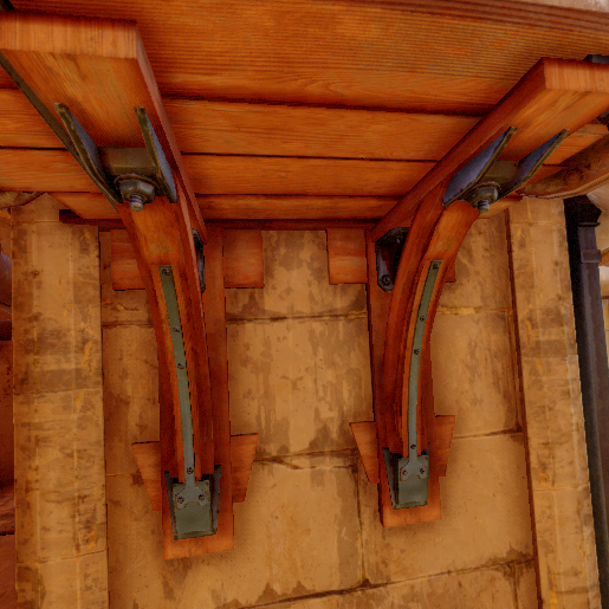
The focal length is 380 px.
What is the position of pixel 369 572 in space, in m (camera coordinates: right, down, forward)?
(0.33, 1.36, 1.82)

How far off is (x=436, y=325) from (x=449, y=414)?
0.48m

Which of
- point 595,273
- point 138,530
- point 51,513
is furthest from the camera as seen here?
point 595,273

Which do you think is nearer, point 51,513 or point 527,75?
point 527,75

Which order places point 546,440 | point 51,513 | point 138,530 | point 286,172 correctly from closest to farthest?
point 286,172, point 51,513, point 138,530, point 546,440

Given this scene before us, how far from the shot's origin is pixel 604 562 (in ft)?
6.57

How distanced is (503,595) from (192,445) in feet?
6.04

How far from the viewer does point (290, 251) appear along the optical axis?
77.8 inches

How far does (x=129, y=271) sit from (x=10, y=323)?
1015 centimetres

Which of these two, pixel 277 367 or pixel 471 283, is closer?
pixel 277 367

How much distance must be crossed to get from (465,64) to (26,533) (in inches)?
88.6

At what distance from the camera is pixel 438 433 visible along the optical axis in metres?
1.93

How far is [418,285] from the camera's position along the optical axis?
158 cm

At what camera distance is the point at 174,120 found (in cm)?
103

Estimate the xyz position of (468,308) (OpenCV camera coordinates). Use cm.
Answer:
(92, 3, 208)

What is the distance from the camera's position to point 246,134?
1.11 metres

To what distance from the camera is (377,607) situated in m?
1.81

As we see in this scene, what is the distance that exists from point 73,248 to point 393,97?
4.86 ft

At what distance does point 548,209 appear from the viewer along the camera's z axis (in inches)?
82.6

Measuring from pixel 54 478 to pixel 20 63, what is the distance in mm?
1567

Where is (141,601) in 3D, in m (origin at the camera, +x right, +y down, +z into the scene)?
(-0.74, 1.36, 1.67)

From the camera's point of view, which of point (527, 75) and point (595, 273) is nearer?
point (527, 75)

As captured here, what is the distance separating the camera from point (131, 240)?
51.6 inches
